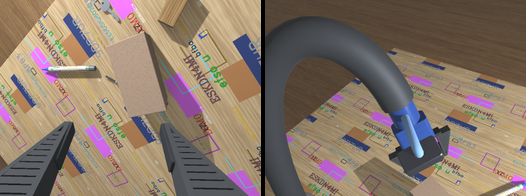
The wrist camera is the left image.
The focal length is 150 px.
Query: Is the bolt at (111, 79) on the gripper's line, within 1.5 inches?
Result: no
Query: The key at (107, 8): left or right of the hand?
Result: left
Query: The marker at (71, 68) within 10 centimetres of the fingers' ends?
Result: no
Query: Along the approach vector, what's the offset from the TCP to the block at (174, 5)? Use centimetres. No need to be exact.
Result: 20 centimetres
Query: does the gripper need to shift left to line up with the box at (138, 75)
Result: no
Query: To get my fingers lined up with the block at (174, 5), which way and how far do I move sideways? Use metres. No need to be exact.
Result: 0.08 metres right
